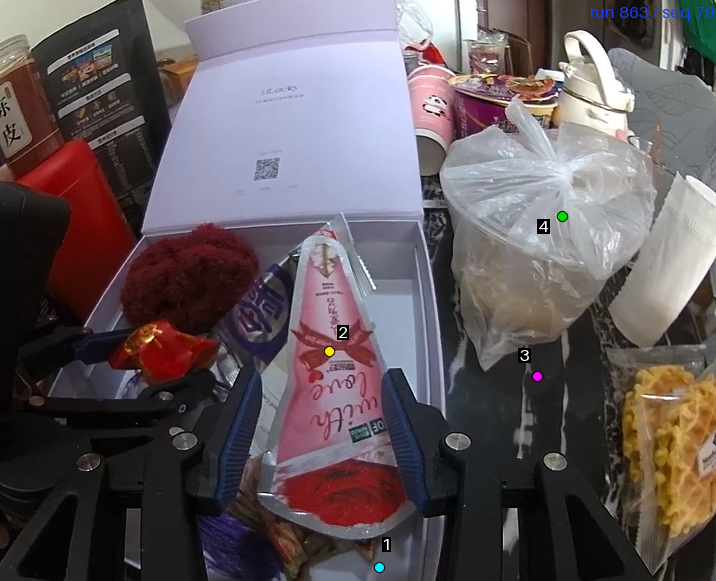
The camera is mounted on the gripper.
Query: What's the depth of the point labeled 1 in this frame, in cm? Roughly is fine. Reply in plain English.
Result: It's about 13 centimeters away.
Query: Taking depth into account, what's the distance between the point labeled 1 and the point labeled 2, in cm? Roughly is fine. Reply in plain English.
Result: roughly 12 centimeters
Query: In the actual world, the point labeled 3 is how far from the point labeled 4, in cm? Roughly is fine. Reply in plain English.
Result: Estimated: 10 centimeters.
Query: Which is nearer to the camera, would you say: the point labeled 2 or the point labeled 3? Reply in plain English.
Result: The point labeled 2 is closer to the camera.
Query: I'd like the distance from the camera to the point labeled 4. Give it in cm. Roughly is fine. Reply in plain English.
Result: Roughly 15 centimeters.
